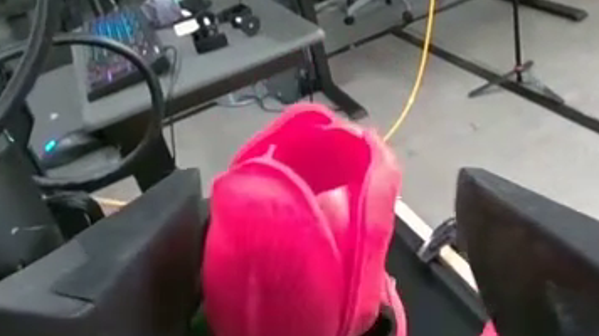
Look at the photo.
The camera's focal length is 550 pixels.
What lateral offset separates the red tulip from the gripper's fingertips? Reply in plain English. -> My estimate is 0.9 cm left.
